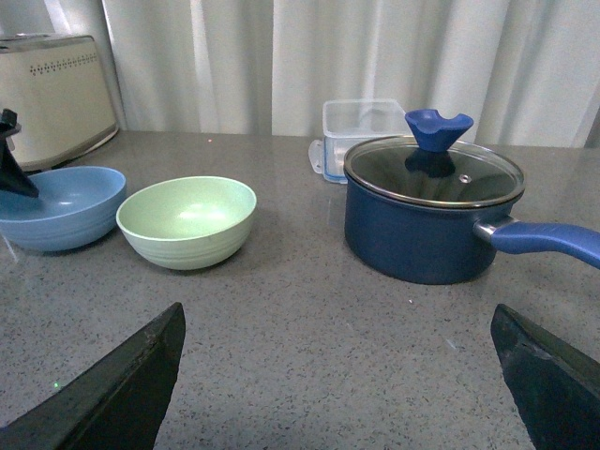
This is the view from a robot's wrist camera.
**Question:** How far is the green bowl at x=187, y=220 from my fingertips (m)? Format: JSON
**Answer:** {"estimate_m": 0.348}

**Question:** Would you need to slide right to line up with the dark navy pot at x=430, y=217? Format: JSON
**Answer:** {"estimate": true}

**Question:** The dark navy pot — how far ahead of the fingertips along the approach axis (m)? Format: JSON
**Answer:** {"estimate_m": 0.192}

